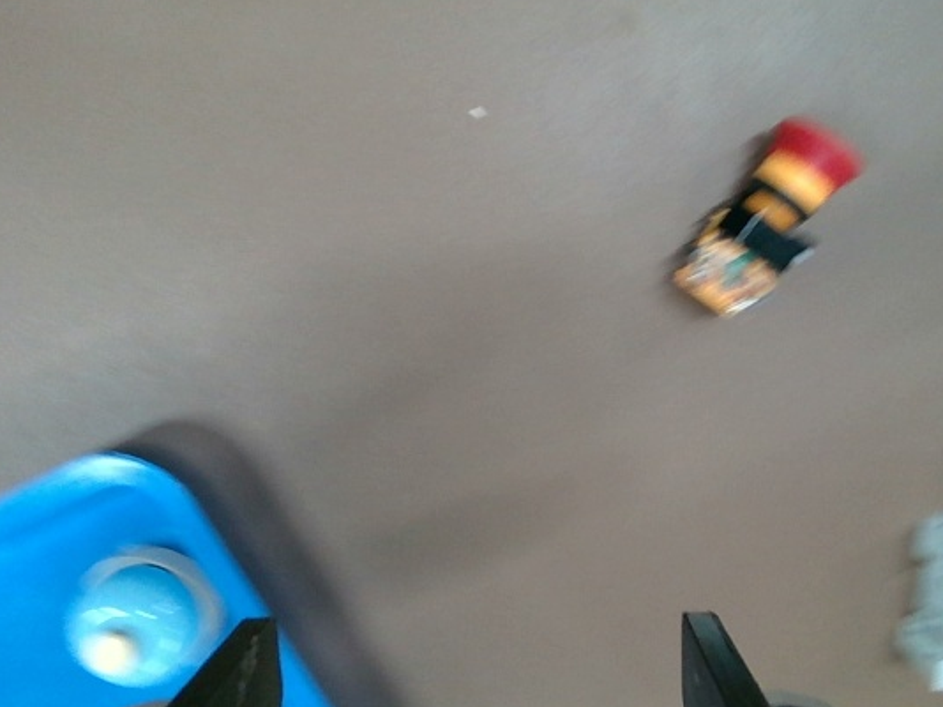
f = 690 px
Question: Which half of the photo should I crop off to remove the red-orange switch at pixel (765, 218), right or left?
Answer: Right.

Question: Looking from the camera, where would a wedge on the red-orange switch at pixel (765, 218) stop it from drifting sideways into the bell at pixel (135, 615), right or left?
Answer: Left.

Question: Assuming x increases rightward, does the bell at pixel (135, 615) have a larger x-coordinate than the image's centre pixel?
Answer: No.

